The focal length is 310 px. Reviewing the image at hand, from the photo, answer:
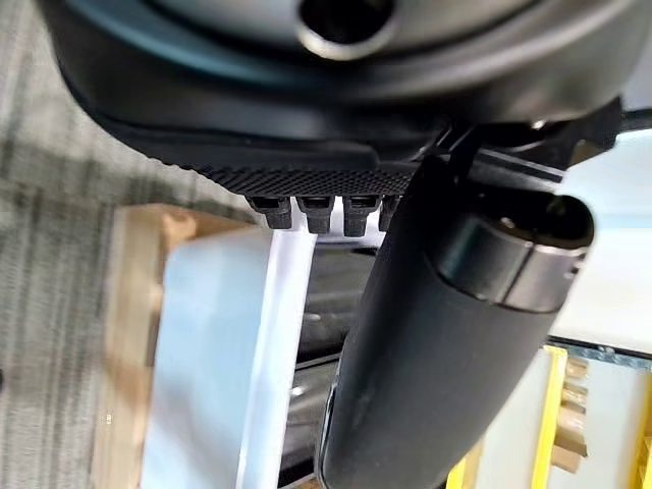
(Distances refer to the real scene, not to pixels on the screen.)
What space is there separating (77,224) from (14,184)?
0.307ft

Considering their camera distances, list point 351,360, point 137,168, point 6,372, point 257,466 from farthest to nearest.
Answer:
point 137,168 → point 6,372 → point 257,466 → point 351,360

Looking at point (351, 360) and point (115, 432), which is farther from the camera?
point (115, 432)

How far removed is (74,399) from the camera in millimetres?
516

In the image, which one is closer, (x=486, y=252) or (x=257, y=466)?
(x=486, y=252)

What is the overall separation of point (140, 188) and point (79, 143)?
0.355ft

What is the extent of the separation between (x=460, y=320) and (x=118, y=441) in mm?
641

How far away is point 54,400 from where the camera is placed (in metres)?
0.49

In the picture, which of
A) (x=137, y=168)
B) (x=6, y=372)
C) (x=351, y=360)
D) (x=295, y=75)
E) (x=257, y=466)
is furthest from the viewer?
(x=137, y=168)

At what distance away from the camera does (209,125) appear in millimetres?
57

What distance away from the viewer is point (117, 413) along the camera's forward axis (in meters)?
0.50

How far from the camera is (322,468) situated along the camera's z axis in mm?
93

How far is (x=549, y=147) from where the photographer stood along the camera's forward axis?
0.178 ft

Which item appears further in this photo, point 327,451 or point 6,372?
point 6,372

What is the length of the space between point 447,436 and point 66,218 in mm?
642

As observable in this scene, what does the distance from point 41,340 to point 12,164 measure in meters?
0.27

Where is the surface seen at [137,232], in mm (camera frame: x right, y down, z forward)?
(-340, -39, 513)

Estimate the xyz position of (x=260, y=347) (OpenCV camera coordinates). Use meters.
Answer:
(-0.071, 0.081, 0.270)

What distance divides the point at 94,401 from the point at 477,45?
0.73 m

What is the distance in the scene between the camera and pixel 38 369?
47.7 cm

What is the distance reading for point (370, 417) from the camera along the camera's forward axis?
76 millimetres

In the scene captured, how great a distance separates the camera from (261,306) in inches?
10.80

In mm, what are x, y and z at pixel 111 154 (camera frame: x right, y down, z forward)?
(-403, -178, 538)
